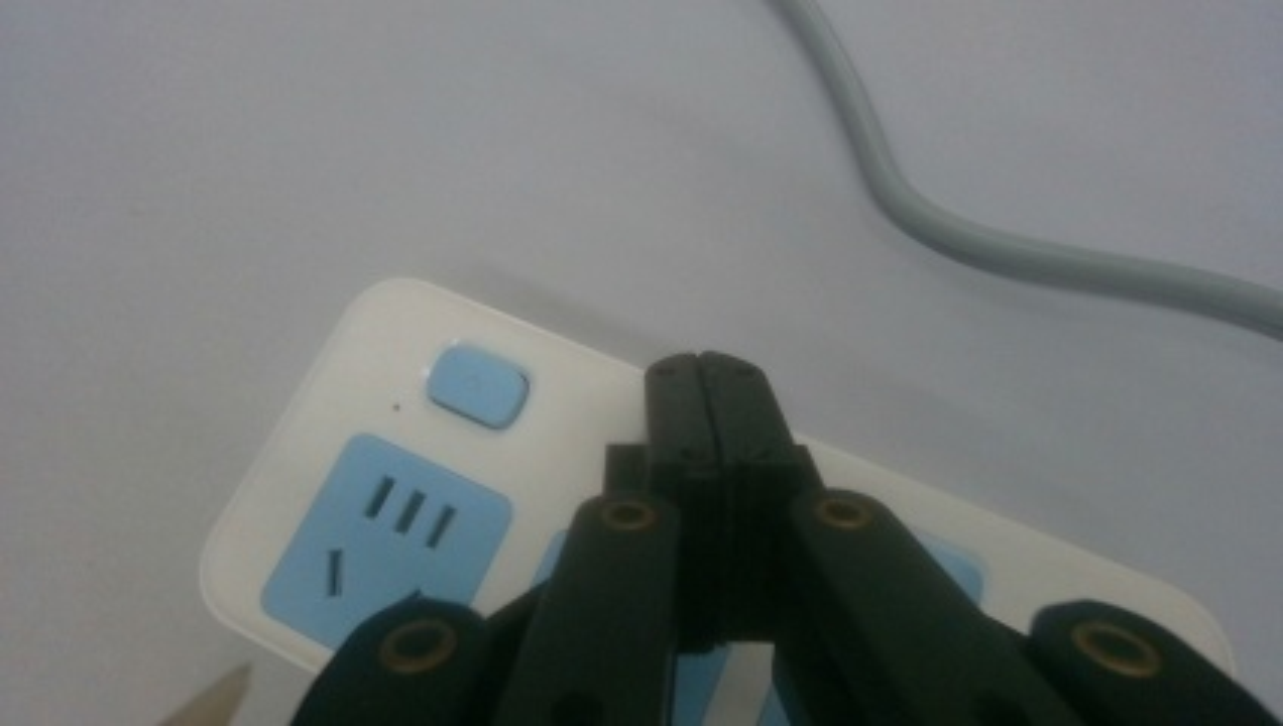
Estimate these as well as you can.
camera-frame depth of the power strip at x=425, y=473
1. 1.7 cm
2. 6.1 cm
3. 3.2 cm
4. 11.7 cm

4.

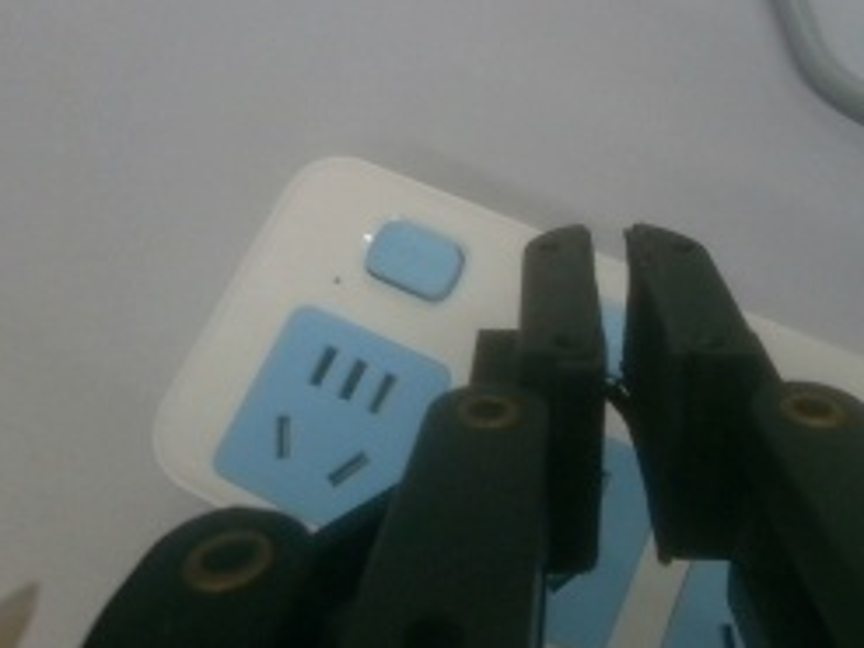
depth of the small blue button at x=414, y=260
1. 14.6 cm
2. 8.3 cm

1.

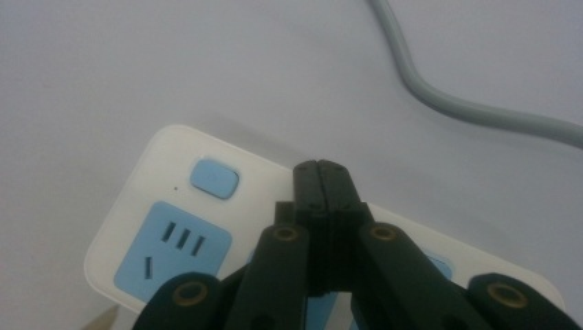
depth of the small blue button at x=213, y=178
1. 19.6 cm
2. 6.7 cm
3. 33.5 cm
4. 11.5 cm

4.

